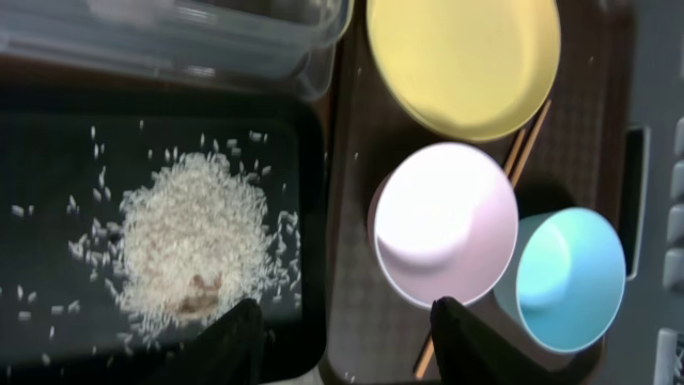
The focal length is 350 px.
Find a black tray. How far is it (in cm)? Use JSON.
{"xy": [50, 169], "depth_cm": 21.4}
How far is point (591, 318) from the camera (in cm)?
30.5
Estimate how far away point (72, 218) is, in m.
0.219
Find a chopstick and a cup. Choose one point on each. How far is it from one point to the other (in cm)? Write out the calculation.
Chopstick: pixel (514, 166), depth ~ 32.0 cm
Cup: pixel (559, 289), depth ~ 33.4 cm
Gap across the image ~ 12.9 cm
Depth gap = 33.4 - 32.0 = 1.4 cm
Distance = sqrt(gap across the image**2 + depth gap**2) = sqrt(12.9**2 + 1.4**2) = 13.0 cm
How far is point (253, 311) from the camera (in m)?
0.087
